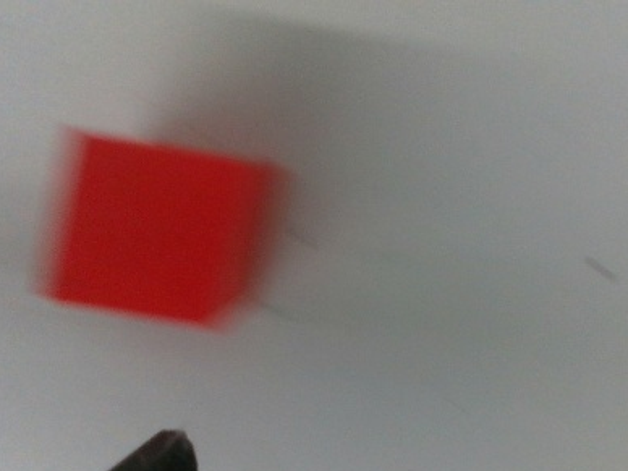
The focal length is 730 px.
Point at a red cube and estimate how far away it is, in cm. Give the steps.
Location: (161, 237)
Endpoints: (147, 314), (177, 148)
Apparent span = sqrt((177 - 147)**2 + (314 - 148)**2) = 169 px
Physical span ~ 4.4 cm
Distance = focal length * physical span / apparent span = 730 * 4.4 / 169 = 19.0 cm
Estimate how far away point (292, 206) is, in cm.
24.4
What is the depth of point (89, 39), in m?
0.238
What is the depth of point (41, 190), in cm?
24.5
